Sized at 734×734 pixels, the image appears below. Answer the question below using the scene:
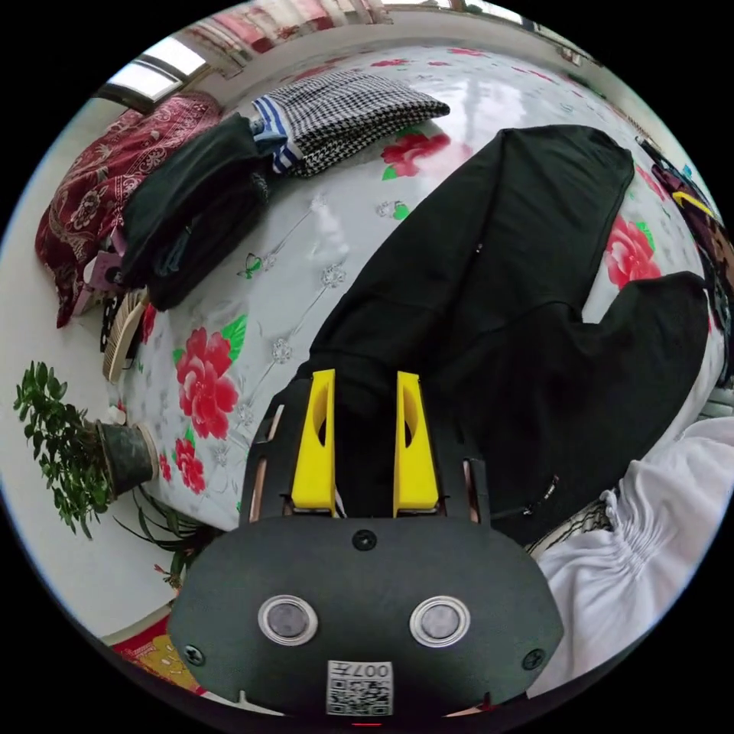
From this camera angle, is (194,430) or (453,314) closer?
(453,314)

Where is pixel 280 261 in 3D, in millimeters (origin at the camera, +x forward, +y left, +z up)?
(266, 125, 157)

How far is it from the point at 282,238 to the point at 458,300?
260 mm

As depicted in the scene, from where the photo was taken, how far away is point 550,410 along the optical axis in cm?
16.0

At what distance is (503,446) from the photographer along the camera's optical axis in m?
0.179

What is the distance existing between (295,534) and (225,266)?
40.7 centimetres

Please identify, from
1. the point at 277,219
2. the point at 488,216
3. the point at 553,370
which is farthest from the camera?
the point at 277,219

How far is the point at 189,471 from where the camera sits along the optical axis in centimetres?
33.4

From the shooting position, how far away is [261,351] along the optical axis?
10.72 inches

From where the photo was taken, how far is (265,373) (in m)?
0.271

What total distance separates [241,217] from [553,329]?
43.7 cm

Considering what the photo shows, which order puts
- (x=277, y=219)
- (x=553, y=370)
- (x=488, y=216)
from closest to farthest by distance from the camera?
(x=553, y=370)
(x=488, y=216)
(x=277, y=219)

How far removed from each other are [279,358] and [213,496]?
1.071ft

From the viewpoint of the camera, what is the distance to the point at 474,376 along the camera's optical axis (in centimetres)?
19.5

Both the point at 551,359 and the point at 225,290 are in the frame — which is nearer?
the point at 551,359

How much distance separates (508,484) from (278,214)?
0.472m

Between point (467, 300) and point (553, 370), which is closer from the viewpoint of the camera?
point (553, 370)

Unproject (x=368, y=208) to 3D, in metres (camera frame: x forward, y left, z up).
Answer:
(0.236, 0.000, 0.217)

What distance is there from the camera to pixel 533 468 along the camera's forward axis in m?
0.163

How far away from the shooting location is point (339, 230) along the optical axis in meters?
0.245

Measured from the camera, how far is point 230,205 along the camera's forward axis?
0.735ft

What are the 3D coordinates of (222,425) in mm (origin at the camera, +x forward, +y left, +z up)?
(296, 238, -85)

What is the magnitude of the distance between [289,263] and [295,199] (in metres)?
0.123
